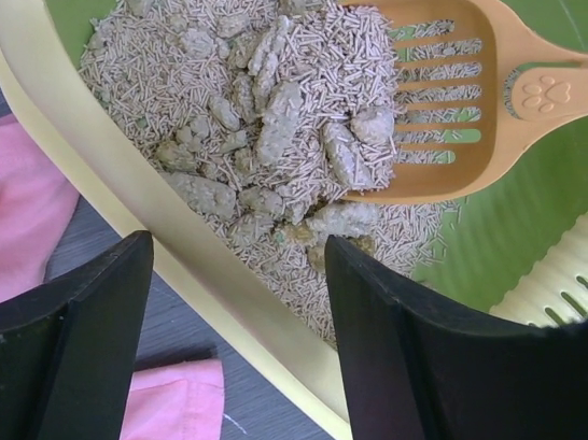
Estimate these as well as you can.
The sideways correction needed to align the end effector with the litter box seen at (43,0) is 52 mm to the left.
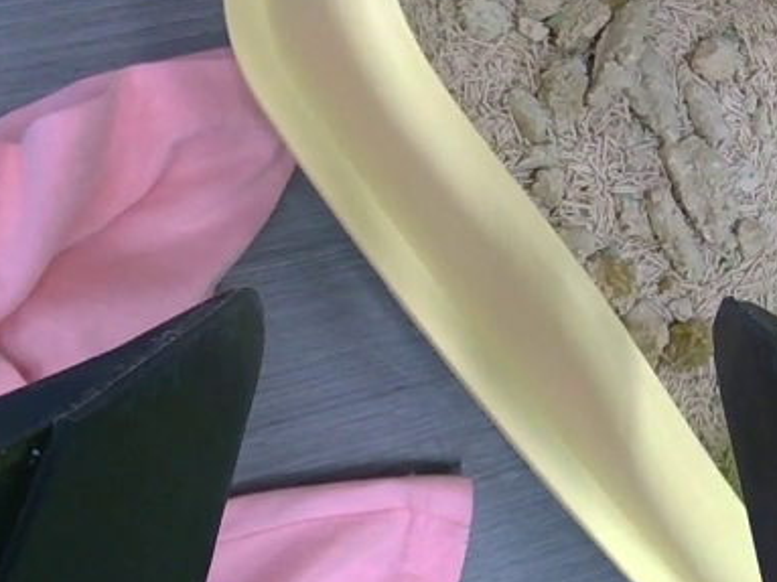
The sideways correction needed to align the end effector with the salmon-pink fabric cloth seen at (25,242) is 156 mm to the left.
